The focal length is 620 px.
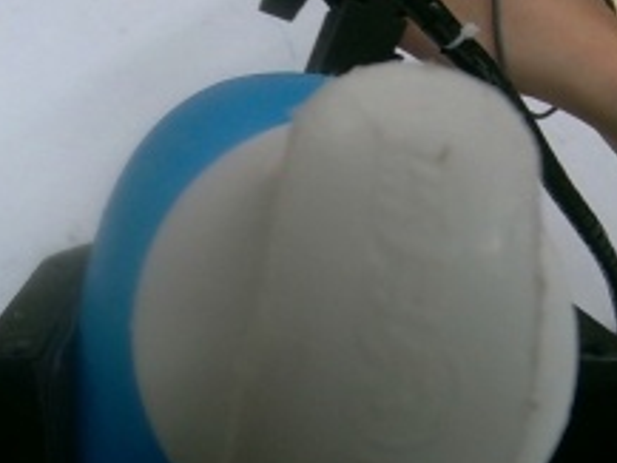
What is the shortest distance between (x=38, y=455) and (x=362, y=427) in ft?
0.127

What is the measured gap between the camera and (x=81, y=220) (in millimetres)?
449

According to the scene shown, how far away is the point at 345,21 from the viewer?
27.2cm

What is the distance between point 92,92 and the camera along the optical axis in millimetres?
471

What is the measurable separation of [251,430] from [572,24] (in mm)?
267

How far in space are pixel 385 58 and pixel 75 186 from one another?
0.275 metres

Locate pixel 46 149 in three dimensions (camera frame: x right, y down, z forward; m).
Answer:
(-0.203, -0.064, 0.456)

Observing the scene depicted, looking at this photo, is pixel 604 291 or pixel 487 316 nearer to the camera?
pixel 487 316

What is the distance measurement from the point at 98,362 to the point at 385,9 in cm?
23.1

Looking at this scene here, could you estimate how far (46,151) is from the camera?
1.495 ft

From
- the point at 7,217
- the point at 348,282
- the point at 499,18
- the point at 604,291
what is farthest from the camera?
the point at 604,291

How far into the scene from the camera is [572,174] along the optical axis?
0.520m

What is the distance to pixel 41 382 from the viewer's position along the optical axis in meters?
0.067

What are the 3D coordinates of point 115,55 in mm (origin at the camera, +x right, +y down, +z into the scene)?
(-155, -141, 480)

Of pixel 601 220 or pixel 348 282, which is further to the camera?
pixel 601 220

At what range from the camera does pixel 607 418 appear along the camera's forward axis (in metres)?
0.080

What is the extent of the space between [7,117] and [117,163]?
96mm

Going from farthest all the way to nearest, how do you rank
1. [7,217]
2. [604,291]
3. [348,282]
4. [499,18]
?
1. [604,291]
2. [7,217]
3. [499,18]
4. [348,282]

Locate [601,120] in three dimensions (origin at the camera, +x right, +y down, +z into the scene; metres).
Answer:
(0.125, -0.048, 0.292)

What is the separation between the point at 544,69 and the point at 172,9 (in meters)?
0.320

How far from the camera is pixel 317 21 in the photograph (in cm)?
51.0

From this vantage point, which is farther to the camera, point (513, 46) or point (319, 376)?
point (513, 46)

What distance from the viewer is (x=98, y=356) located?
7.1cm
